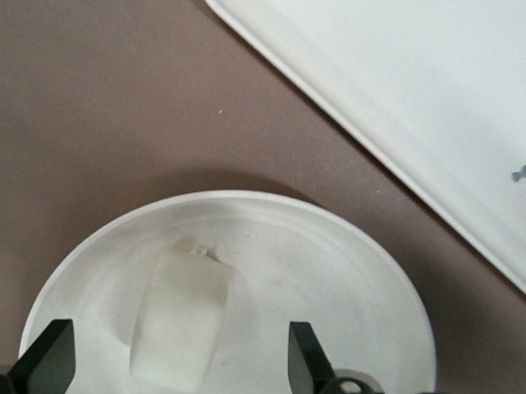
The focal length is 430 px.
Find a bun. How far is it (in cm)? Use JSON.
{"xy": [182, 322], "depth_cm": 17.0}
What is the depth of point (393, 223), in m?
0.207
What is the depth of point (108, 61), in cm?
19.0
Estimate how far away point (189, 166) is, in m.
0.201
